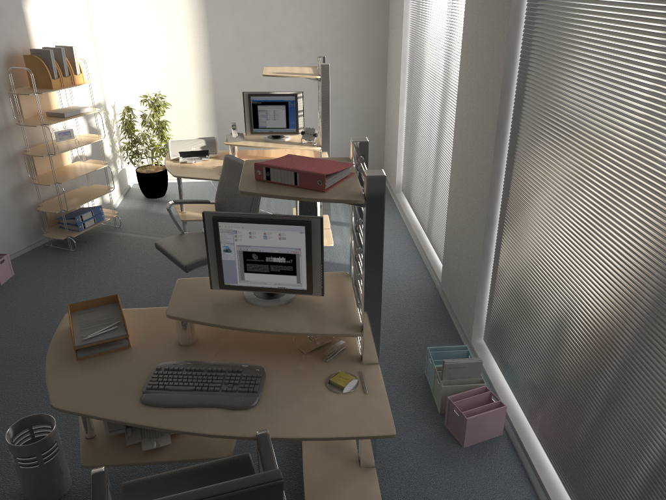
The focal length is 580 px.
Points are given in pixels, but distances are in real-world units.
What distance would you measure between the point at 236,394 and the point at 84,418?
868 mm

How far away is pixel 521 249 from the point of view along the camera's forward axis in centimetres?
304

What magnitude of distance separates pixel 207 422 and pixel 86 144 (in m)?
3.72

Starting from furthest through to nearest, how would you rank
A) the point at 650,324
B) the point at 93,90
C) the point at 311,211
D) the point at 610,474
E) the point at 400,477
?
1. the point at 93,90
2. the point at 311,211
3. the point at 400,477
4. the point at 610,474
5. the point at 650,324

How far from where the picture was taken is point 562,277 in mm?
2583

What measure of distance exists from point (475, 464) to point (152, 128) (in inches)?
189

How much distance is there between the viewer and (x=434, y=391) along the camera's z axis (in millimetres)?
3341

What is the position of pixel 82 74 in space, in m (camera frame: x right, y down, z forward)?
(-2.15, -1.50, 4.95)

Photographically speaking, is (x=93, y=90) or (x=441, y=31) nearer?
(x=441, y=31)

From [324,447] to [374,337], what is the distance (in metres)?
0.77

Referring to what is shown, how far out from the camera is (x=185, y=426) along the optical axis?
2.11 metres

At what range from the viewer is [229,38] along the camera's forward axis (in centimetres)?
620

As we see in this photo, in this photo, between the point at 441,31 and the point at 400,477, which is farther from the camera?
the point at 441,31

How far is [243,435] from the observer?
207 cm

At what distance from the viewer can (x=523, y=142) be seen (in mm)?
2955

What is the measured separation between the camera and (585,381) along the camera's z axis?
242cm

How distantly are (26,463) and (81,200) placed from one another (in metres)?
3.10

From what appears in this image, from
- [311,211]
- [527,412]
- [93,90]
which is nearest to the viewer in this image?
[527,412]

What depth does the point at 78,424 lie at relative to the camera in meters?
3.16

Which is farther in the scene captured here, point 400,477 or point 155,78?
point 155,78

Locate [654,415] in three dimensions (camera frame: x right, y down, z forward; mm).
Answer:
(1089, 558, 1953)

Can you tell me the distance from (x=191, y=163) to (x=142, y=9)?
7.03ft

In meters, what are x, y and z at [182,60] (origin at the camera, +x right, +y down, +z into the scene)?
(-1.64, -2.05, 6.27)
